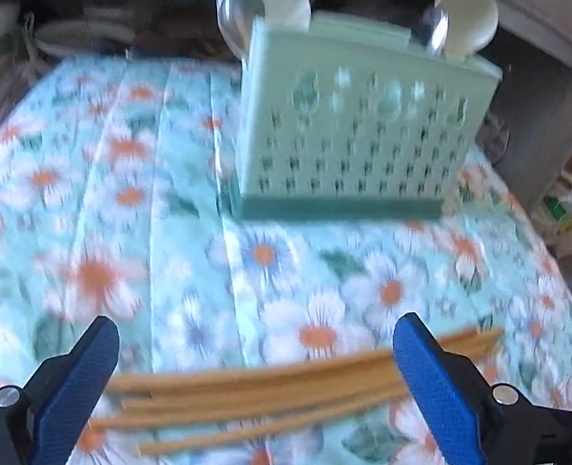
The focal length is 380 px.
In camera coordinates, pixel [553, 100] has a depth of 549 millimetres.
The distance from the camera to pixel [254, 402] comes out to 173 millimetres.
Between pixel [360, 235] and pixel [471, 423], the one lying at greater depth is pixel [360, 235].
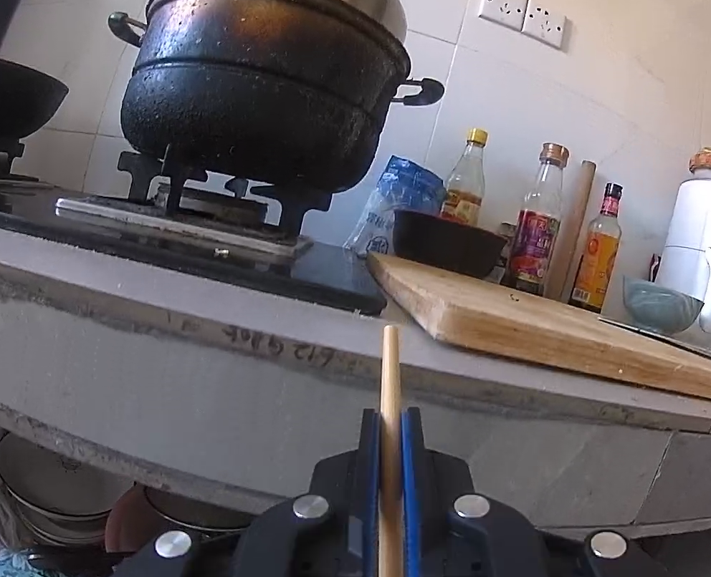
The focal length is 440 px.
In camera coordinates, pixel [163, 66] has a depth of 310 millimetres.
The distance from the camera to pixel [530, 408] comes out to 163 millimetres.
Between pixel [558, 150] and pixel [82, 212], the one lying at greater depth is pixel [558, 150].
